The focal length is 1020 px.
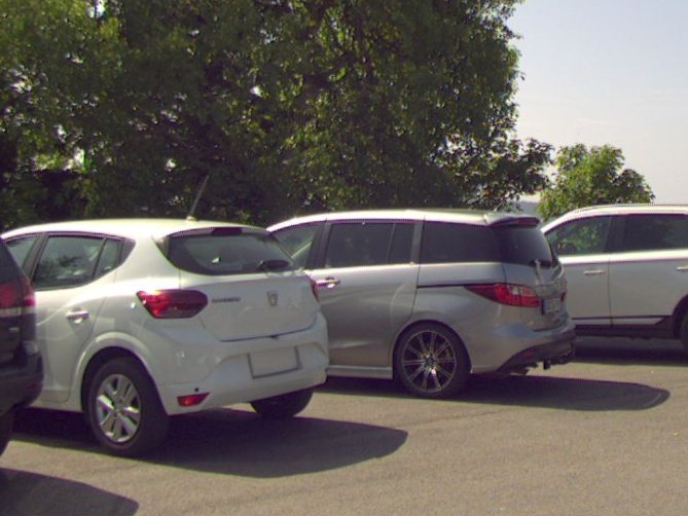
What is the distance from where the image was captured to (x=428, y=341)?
9.06 m

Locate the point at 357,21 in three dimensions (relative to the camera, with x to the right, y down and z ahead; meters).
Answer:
(0.24, -3.76, 16.64)

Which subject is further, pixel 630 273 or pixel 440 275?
pixel 630 273

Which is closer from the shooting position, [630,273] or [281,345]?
[281,345]

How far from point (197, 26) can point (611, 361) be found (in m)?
7.60

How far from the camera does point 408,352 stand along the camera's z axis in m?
8.74

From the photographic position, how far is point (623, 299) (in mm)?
10988

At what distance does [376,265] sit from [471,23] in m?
9.12

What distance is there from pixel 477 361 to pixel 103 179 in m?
6.27

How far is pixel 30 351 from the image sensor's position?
587cm

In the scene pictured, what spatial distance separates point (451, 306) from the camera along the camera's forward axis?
856 centimetres

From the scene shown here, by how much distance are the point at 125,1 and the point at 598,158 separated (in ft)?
54.0

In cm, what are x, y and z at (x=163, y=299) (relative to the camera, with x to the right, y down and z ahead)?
(-114, 25, 647)

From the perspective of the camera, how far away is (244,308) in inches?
265

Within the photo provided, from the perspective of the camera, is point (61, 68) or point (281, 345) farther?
point (61, 68)

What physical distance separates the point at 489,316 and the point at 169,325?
3.03 metres

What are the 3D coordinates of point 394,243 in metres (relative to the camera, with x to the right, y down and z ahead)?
(0.45, -0.13, 9.00)

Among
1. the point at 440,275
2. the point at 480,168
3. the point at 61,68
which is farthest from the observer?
the point at 480,168

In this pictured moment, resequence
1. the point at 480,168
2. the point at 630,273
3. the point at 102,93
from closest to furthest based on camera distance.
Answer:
the point at 630,273, the point at 102,93, the point at 480,168

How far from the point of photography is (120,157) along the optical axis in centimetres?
1329

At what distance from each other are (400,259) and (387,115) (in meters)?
8.04

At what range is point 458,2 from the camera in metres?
15.9

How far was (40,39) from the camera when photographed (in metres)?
12.1
